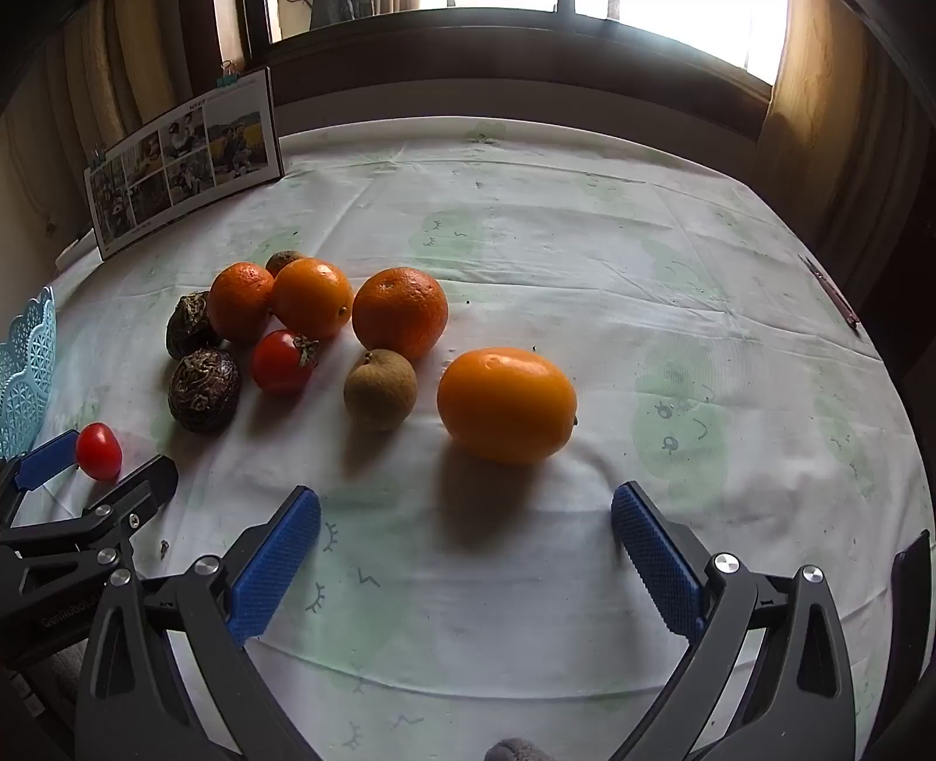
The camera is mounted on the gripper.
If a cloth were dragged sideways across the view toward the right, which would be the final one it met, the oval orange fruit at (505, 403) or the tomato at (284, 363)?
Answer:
the oval orange fruit
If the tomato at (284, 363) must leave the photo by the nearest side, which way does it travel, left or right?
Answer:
left
